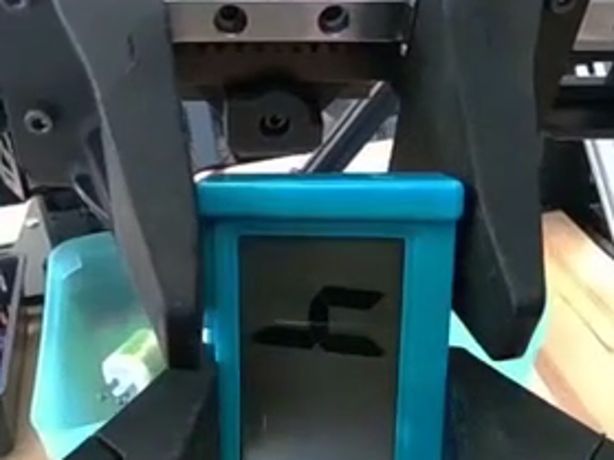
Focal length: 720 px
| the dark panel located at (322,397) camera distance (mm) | 97 |
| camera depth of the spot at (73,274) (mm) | 451 |
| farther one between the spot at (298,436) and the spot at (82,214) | spot at (82,214) |
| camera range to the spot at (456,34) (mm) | 110 |
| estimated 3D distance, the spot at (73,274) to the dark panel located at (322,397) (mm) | 386 |
